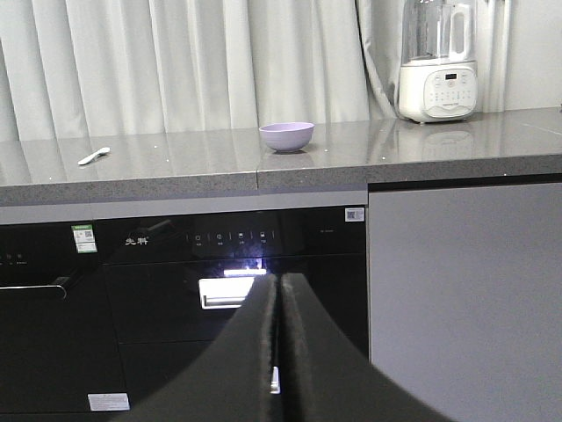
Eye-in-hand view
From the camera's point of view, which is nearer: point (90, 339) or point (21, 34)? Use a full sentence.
In the depth comparison of point (90, 339) and point (21, 34), the closer one is point (90, 339).

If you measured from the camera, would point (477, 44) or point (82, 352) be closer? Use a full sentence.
Comparing point (477, 44) and point (82, 352), the smaller distance from the camera belongs to point (82, 352).

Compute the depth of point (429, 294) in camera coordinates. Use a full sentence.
Point (429, 294) is at a depth of 0.97 m.

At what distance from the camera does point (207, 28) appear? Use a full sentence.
The z-distance from the camera to point (207, 28) is 1.42 m.

